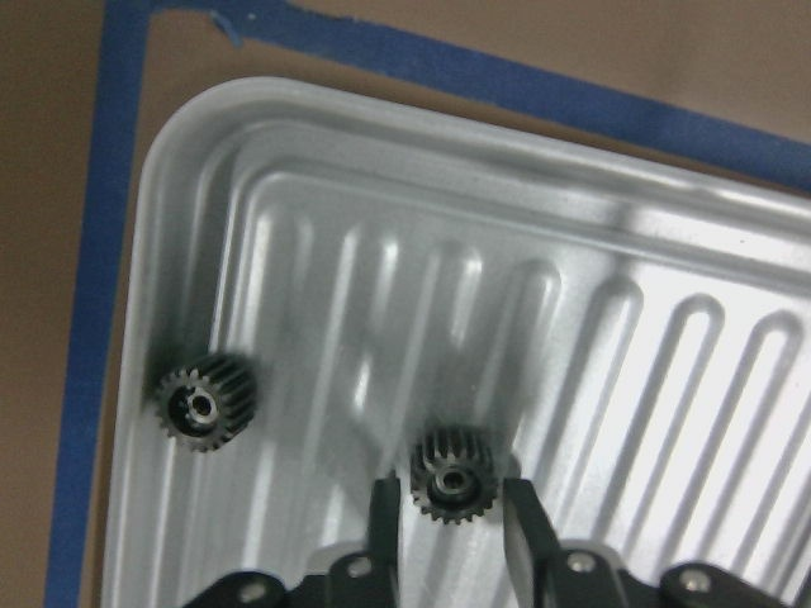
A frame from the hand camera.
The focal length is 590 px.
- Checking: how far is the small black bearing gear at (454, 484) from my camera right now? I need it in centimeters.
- 14.7 cm.
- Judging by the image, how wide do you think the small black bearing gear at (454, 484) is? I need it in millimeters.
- 20 mm.
